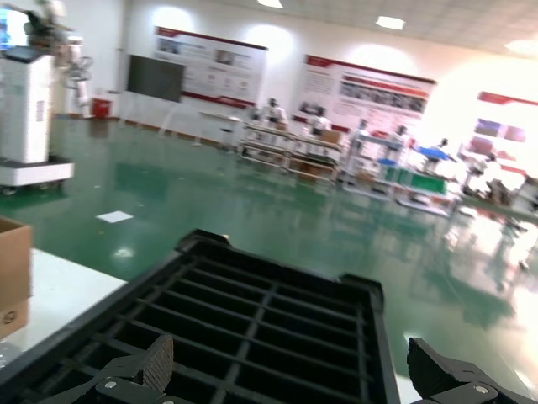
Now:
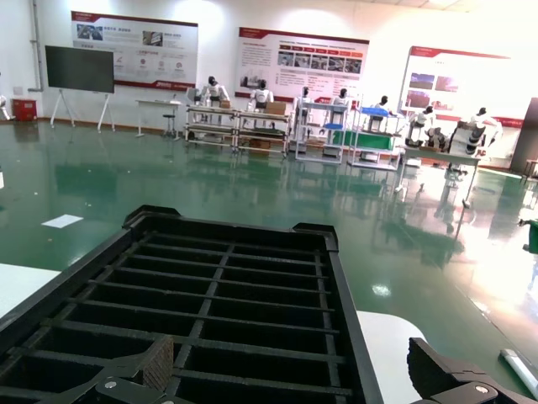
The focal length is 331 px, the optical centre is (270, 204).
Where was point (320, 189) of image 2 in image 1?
[364, 224]
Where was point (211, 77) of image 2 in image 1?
[272, 99]
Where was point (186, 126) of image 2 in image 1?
[241, 142]
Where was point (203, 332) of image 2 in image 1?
[239, 377]
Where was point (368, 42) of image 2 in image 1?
[435, 82]
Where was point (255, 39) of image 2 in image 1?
[320, 67]
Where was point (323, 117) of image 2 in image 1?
[377, 151]
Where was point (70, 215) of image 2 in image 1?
[122, 211]
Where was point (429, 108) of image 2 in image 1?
[491, 156]
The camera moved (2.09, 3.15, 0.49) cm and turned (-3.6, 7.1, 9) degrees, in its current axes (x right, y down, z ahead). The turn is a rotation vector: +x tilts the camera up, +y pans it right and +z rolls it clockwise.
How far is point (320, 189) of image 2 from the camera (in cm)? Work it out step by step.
In image 1: (364, 224)
Lens distortion: small
Corrected for the turn = (364, 224) rotated by (3.6, -7.1, -9) degrees = (321, 192)
Disparity in y = 192 − 189 = 3 px, too small to triangulate
Depth ≈ 419.4 cm
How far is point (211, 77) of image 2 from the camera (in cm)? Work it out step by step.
In image 1: (272, 99)
Lens distortion: small
Corrected for the turn = (272, 99) rotated by (3.6, -7.1, -9) degrees = (212, 79)
Disparity in y = 79 − 77 = 2 px, too small to triangulate
Depth ≈ 612.6 cm
